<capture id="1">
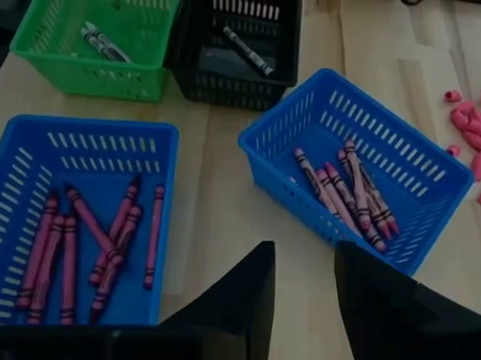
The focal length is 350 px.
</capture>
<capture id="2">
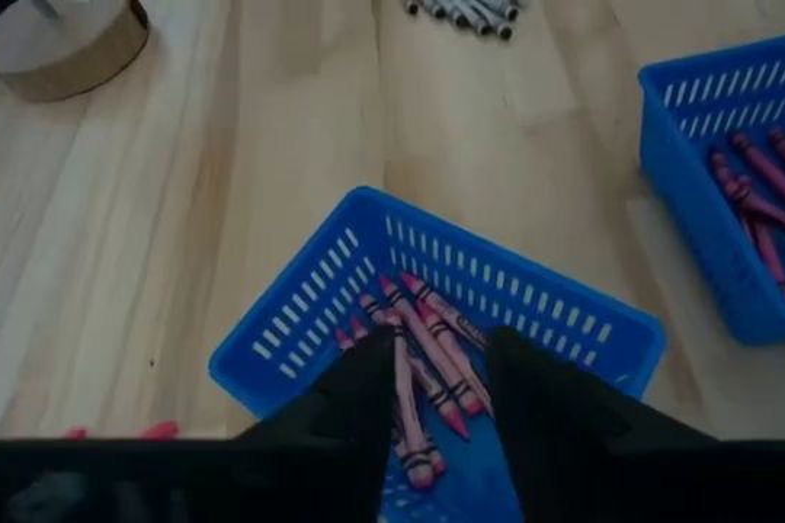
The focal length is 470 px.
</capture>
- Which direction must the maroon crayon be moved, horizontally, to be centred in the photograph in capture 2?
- left
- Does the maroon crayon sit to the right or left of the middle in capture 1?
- left
